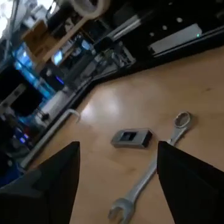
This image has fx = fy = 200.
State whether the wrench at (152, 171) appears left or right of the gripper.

Right

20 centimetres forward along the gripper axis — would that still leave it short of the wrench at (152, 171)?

No

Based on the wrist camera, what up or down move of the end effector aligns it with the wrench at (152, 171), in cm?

7.7 centimetres down

